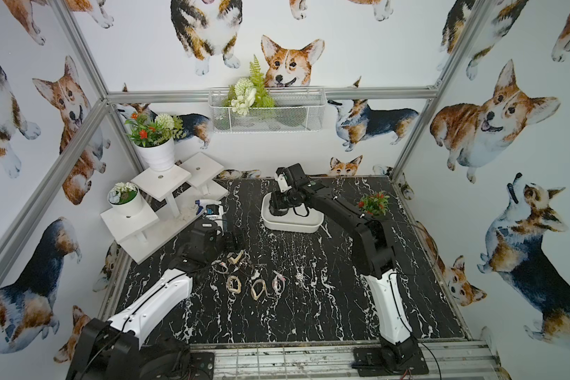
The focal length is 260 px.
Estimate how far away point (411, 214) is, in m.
1.17
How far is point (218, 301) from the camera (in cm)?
87.8
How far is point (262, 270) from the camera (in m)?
0.95
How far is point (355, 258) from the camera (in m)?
0.63
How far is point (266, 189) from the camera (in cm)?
120.6
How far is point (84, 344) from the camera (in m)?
0.42
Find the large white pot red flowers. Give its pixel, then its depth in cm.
(153, 139), 86.1 cm
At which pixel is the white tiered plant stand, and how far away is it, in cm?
(175, 193), 119.2 cm
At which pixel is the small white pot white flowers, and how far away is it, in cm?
(125, 198), 85.9 cm
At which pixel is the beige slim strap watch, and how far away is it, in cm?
(256, 296), 85.9 cm
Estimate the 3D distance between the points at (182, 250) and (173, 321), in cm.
32.0
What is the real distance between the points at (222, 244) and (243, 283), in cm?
24.6
